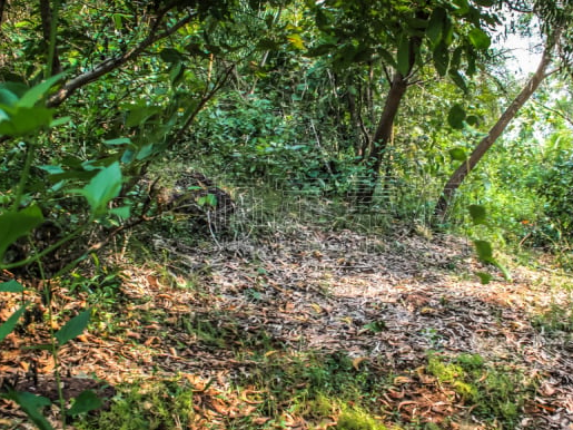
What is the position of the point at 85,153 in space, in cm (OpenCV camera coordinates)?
(-95, -29, 261)

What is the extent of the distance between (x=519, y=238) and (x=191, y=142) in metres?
3.74

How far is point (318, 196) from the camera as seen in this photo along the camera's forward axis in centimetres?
490

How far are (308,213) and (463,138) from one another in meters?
2.30

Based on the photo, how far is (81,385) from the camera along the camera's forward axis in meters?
1.60

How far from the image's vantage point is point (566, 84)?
657cm

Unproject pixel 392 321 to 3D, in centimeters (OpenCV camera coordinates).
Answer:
(59, 59, 287)

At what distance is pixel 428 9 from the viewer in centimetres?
105

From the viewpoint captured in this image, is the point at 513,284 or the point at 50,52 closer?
the point at 50,52

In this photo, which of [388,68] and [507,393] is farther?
[388,68]

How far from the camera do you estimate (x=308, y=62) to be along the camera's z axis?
19.4 feet

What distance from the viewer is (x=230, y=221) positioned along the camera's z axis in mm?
3824

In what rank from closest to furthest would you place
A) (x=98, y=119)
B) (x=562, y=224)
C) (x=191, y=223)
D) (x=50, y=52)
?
(x=50, y=52), (x=98, y=119), (x=191, y=223), (x=562, y=224)

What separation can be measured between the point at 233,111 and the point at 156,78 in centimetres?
201

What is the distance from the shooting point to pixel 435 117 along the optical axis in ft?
19.6

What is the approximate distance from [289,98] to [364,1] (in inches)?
191

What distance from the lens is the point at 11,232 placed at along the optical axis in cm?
36

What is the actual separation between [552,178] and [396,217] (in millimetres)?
2421

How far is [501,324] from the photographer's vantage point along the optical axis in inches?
117

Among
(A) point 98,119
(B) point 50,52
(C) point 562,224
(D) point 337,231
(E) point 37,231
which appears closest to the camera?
(B) point 50,52

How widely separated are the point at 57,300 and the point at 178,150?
238cm

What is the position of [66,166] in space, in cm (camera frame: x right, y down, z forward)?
(-26, -6, 65)

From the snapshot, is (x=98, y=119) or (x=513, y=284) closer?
(x=98, y=119)
